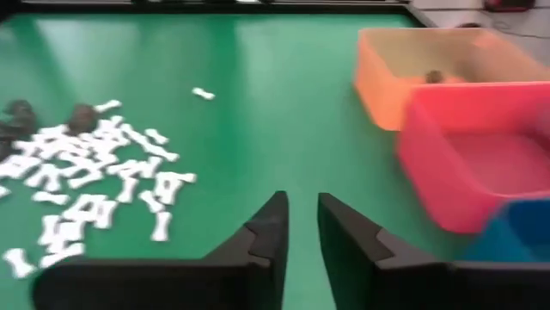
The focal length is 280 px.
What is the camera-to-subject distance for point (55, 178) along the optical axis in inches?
9.93

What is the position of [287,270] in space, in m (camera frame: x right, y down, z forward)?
(0.008, 0.087, 0.212)

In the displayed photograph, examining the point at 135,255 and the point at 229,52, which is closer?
the point at 135,255

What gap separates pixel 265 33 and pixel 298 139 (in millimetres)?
252

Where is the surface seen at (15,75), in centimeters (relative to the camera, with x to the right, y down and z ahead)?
(-34.0, -10.4, 35.8)

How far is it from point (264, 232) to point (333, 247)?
0.023m

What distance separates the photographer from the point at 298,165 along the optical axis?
28.2cm

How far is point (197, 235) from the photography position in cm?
22.6

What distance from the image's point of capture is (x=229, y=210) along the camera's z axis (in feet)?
0.798

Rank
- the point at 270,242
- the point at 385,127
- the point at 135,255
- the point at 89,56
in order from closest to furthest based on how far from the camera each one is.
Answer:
1. the point at 270,242
2. the point at 135,255
3. the point at 385,127
4. the point at 89,56

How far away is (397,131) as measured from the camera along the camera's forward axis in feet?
1.061

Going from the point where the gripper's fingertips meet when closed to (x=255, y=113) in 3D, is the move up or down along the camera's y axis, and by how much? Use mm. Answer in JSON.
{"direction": "up", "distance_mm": 69}

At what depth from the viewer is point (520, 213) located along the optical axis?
189 mm

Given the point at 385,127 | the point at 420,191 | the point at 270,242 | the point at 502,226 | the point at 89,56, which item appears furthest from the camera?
the point at 89,56

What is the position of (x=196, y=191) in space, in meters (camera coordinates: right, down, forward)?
(-0.074, 0.033, 0.254)

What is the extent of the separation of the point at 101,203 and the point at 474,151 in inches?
14.82

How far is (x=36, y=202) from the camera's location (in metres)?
0.238

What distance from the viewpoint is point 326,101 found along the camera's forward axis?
14.01 inches

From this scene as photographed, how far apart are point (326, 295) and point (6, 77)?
456 millimetres

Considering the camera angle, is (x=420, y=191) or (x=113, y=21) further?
(x=113, y=21)

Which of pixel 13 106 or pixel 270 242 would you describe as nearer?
pixel 270 242

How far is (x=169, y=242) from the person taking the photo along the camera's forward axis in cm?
22.1

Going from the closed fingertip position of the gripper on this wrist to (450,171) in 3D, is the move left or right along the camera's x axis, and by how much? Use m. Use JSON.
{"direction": "right", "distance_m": 0.123}

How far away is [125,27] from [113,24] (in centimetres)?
2.3

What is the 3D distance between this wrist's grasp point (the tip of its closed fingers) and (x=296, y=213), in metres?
0.139

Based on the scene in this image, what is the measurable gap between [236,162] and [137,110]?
5.65 inches

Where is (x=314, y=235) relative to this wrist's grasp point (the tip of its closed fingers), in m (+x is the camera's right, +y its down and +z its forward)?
(0.020, 0.048, 0.123)
